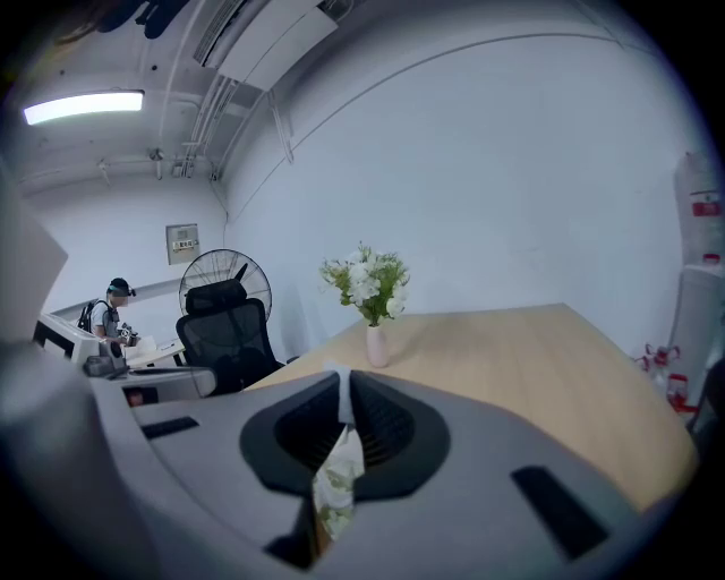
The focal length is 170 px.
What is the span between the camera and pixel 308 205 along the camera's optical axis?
44.90 inches

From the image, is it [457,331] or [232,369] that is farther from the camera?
[232,369]

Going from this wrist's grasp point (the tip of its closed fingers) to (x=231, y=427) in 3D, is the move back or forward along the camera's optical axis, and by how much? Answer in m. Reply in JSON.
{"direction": "back", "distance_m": 0.066}

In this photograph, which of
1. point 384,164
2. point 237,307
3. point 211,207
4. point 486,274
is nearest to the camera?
point 486,274

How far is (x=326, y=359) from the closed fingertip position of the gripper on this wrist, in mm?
505

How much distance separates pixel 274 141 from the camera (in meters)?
1.250

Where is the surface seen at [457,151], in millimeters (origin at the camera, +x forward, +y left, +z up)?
(559, -453, 608)

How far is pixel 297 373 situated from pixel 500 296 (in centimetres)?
84.5

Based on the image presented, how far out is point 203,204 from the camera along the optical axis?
1945 millimetres

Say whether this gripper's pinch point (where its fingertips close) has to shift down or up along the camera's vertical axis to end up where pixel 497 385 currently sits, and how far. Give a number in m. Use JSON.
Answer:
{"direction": "down", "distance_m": 0.144}

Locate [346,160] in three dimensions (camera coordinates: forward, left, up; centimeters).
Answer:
(89.0, 4.6, 78.4)

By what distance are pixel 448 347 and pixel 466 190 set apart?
2.090 ft

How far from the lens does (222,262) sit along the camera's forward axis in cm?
112.6

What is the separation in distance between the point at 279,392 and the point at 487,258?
81.9cm

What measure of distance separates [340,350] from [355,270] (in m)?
0.371

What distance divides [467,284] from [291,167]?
1495mm

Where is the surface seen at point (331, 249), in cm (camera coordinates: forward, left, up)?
(110.0, 14.8, 26.2)

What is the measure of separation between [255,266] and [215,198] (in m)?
2.089

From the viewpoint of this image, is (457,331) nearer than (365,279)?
No

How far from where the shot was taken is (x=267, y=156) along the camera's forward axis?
1.344m

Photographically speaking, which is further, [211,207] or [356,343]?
[211,207]

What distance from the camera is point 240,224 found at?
190.9 cm

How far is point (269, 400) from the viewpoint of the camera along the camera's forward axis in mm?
65

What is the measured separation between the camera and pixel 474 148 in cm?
51.6

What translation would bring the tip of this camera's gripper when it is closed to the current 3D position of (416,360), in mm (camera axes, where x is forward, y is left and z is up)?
(342, -184, -149)

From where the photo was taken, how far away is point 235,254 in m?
1.153

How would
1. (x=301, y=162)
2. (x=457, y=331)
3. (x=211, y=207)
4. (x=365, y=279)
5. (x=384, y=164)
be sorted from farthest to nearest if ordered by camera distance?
(x=211, y=207) > (x=301, y=162) > (x=384, y=164) > (x=457, y=331) > (x=365, y=279)
